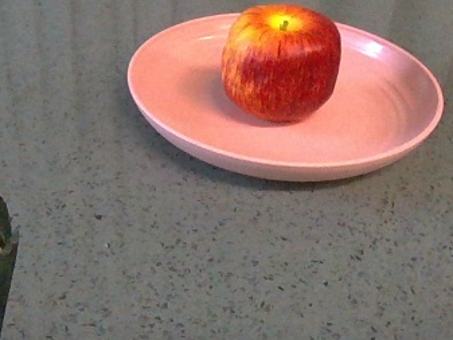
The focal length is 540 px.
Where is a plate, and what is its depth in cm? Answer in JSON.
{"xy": [381, 125], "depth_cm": 32.9}
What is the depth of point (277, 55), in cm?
29.4
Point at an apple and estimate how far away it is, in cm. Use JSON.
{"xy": [280, 62], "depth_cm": 29.5}
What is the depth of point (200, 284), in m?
0.231
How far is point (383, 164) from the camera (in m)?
0.275
